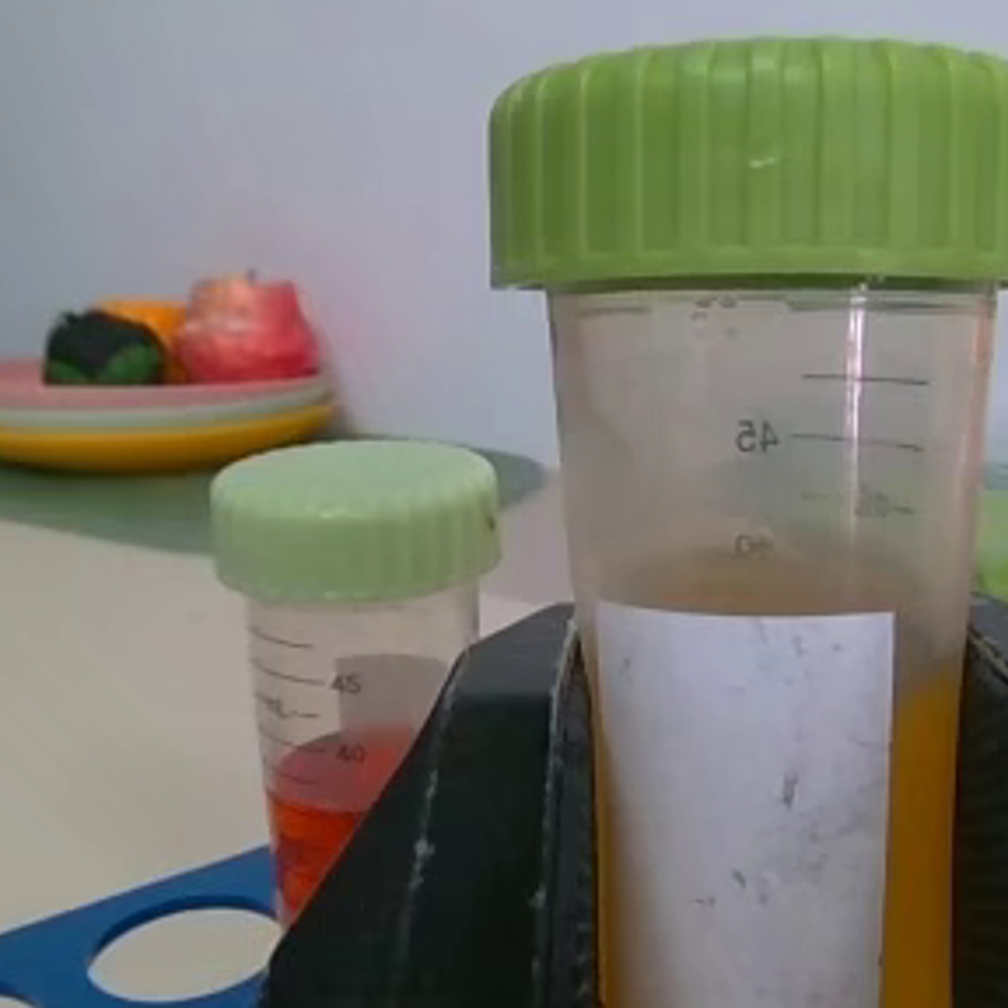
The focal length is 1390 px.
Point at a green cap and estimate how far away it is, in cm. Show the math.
Position in the image: (768, 155)
Opposite edges: (773, 39), (776, 277)
Span in the image = √((776 - 773)² + (277 - 39)²) = 238 px
Real span ≈ 1.2 cm
Depth = focal length · real span / span in the image = 1390 · 1.2 / 238 = 7.0 cm
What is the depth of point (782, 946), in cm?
8.0
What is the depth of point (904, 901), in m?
0.08
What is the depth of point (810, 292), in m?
0.07
